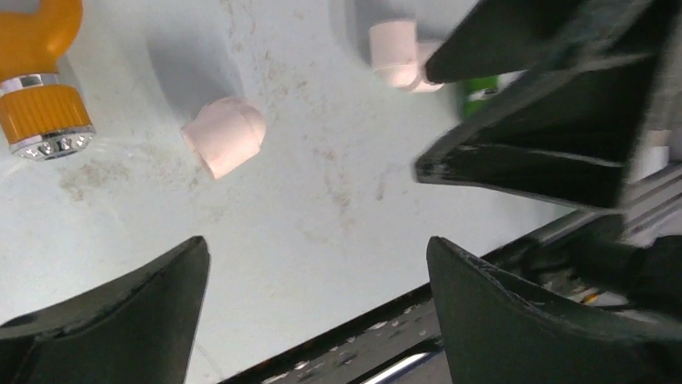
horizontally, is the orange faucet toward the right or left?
left
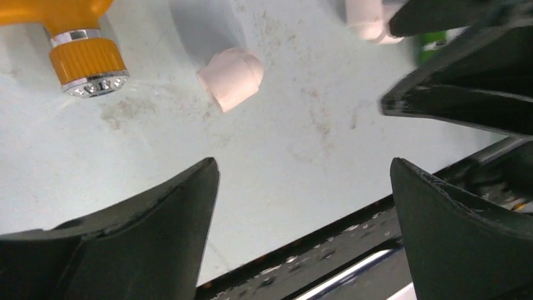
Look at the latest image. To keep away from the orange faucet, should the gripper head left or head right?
right
